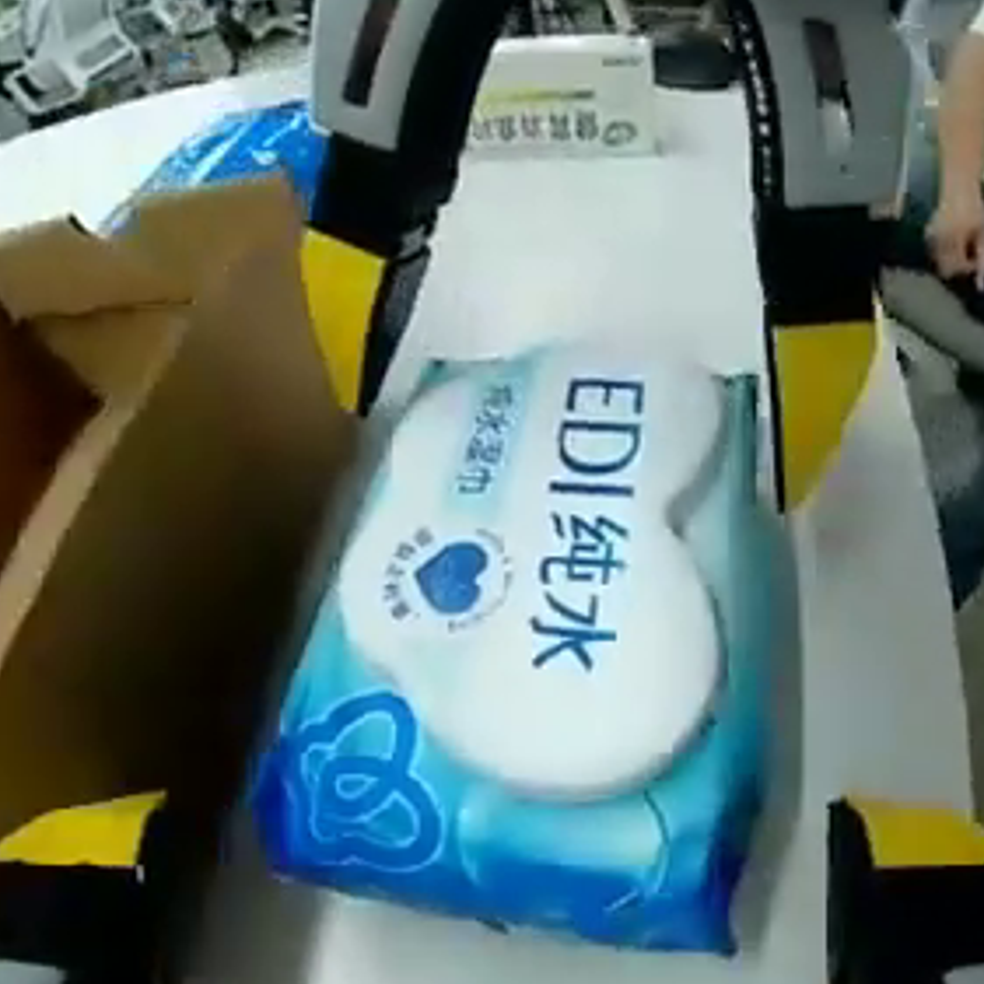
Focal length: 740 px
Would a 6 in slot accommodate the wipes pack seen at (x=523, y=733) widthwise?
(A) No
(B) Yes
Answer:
(B)
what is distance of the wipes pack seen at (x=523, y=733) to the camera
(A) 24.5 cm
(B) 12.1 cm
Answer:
(B)
